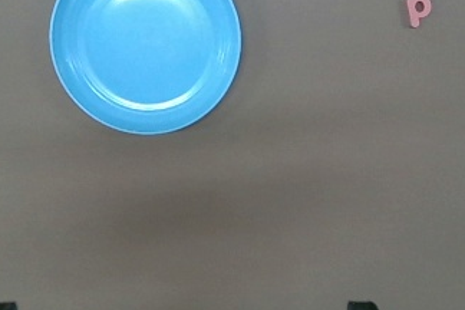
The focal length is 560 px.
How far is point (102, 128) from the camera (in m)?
0.62
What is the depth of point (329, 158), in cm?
63.0
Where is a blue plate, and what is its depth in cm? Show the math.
Pixel: (144, 25)
Edges: (49, 39), (240, 39)
Size in the image = 240 − 49 = 191 px
True size ≈ 19.9 cm
Distance = focal length × true size / size in the image = 560 × 19.9 / 191 = 58.3 cm
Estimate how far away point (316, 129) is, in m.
0.62
